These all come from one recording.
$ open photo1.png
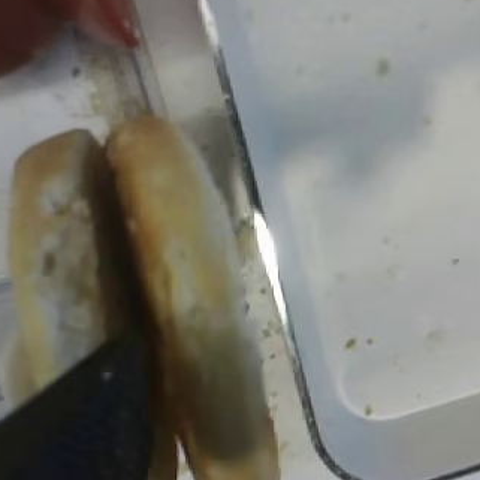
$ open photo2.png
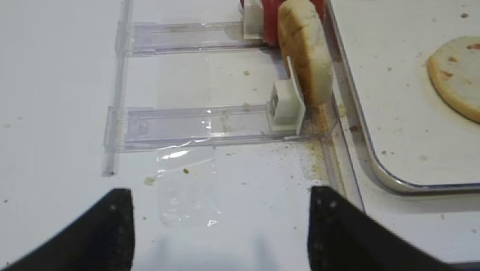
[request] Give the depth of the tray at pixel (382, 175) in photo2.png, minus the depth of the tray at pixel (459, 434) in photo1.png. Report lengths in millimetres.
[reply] 54mm.
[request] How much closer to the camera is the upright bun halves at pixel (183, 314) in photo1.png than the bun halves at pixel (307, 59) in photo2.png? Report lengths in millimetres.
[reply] 147mm.
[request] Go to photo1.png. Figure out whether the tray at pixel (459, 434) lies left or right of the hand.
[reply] Right.
